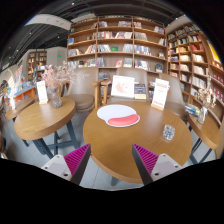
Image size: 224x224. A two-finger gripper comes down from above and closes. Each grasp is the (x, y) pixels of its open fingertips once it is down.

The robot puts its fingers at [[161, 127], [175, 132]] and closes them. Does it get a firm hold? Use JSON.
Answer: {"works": true}

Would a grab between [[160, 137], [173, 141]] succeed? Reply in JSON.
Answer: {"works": false, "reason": "slips"}

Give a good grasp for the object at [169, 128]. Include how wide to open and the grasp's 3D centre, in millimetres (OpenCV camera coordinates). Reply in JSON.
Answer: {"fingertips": [[161, 130], [175, 135]], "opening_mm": 83, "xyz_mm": [272, 102, 351]}

